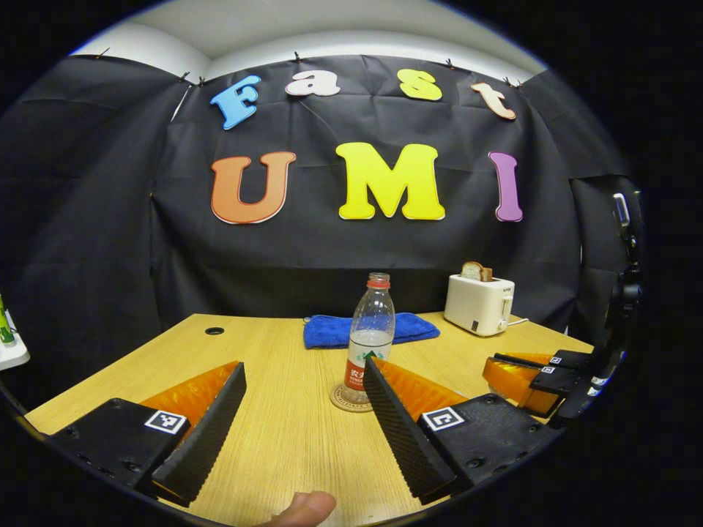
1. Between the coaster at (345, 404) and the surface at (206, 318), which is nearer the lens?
The coaster at (345, 404)
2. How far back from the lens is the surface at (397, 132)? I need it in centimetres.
Roughly 68.1 cm
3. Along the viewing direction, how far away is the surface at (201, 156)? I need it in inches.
Roughly 24.8 in
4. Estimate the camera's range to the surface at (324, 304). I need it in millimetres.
Roughly 681 mm
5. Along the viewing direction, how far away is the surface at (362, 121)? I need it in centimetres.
Roughly 66.7 cm
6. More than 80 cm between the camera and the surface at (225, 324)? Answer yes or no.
No
